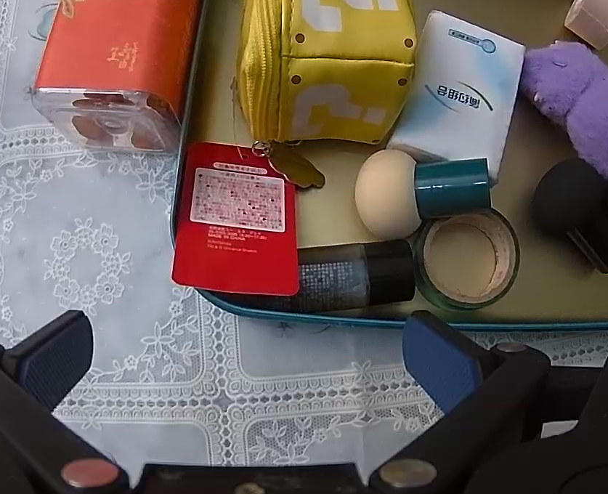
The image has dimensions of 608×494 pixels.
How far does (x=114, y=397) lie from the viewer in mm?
238

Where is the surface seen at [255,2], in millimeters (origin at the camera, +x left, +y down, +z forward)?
(17, -92, 190)

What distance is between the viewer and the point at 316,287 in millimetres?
219

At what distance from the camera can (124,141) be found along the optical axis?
24.0 centimetres

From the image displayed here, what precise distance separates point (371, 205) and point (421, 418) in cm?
10.1

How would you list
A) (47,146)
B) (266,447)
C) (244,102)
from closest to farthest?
(244,102), (266,447), (47,146)

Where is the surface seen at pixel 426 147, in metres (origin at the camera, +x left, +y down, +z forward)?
(-0.054, -0.043, 0.233)

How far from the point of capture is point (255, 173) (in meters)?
0.246

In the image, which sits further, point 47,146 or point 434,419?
point 47,146

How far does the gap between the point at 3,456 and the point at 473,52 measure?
0.805 ft

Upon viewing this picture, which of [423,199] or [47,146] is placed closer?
[423,199]

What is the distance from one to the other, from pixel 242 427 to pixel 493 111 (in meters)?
0.183

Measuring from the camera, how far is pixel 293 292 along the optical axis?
21.1 centimetres

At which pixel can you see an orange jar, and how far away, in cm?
[123, 22], 20.3 cm

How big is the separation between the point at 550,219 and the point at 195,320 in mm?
171

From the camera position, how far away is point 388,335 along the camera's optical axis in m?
0.244

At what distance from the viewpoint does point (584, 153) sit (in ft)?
0.742

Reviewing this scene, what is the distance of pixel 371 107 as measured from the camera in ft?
0.714
